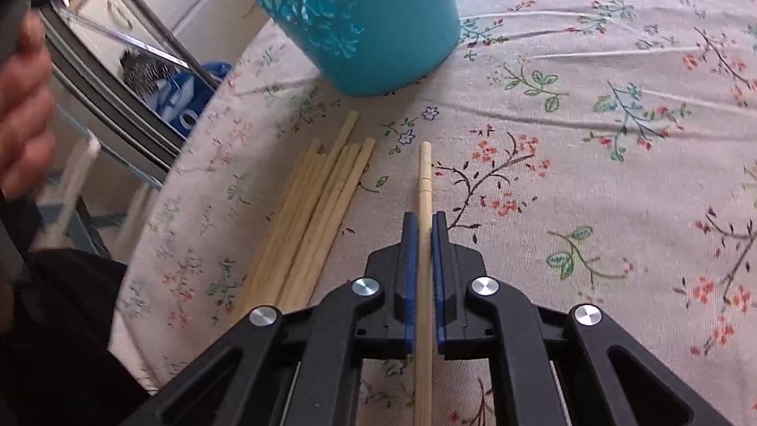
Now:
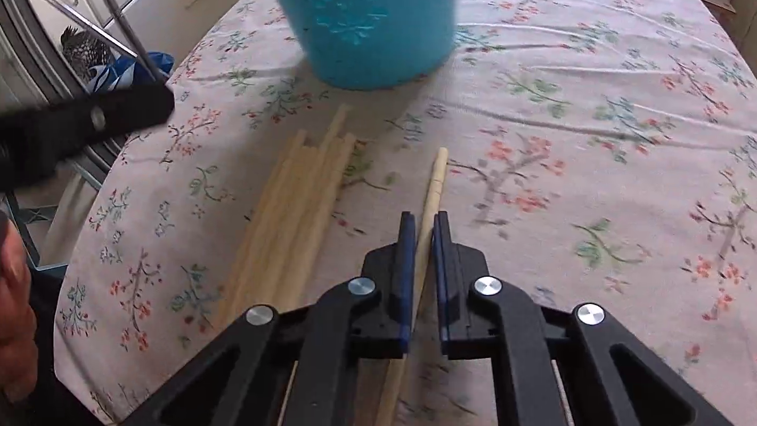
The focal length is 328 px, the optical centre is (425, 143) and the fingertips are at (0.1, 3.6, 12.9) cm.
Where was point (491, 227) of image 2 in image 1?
[467, 232]
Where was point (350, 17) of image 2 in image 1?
[335, 35]
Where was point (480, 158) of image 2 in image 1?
[465, 160]
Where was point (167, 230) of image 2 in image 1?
[208, 229]
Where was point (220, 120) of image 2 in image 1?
[253, 131]
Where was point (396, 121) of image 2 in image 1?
[393, 126]
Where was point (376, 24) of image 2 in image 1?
[360, 37]
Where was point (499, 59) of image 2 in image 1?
[499, 52]
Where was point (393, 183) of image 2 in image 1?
[384, 186]
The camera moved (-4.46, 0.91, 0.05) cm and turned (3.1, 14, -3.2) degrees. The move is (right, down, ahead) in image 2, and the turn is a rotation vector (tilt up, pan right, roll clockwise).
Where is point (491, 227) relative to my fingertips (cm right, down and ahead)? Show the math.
Match in image 1: (467, 232)
Lens distortion: small
Corrected for the turn = (467, 232) rotated by (-3.1, -14, 3.2) degrees = (381, 251)
Disparity in x = 381 − 491 = -110 px
Pixels from centre = 381 − 425 = -44 px
Depth = (focal length × move right − pixels from centre × move ahead) ÷ disparity = (328 × (-4.46) − (-44) × 0.05) ÷ (-110) = (-1462.88 − (-2.2)) ÷ (-110) = -1460.68 ÷ (-110) = 13.3 cm
Right of the camera ≈ 2.8 cm
Down from the camera ≈ 3.5 cm
Offset = (right, down, depth) − fingertips = (2.8, 3.5, 13.3) − (0.1, 3.6, 12.9) = (2.7, -0.1, 0.4) cm
Between the fingers? maybe
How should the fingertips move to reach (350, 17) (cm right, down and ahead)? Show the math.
Match in image 1: (335, 35)
Lens distortion: small
Corrected for the turn = (335, 35) rotated by (-3.1, -14, 3.2) degrees = (250, 37)
Disparity in x = 250 − 350 = -100 px
Pixels from centre = 250 − 425 = -175 px
Depth = (focal length × move right − pixels from centre × move ahead) ÷ disparity = (328 × (-4.46) − (-175) × 0.05) ÷ (-100) = (-1462.88 − (-8.75)) ÷ (-100) = -1454.13 ÷ (-100) = 14.5 cm
Right of the camera ≈ -3.6 cm
Down from the camera ≈ -6.0 cm
Offset = (right, down, depth) − fingertips = (-3.6, -6.0, 14.5) − (0.1, 3.6, 12.9) = (-3.7, -9.6, 1.6) cm
Between the fingers? no
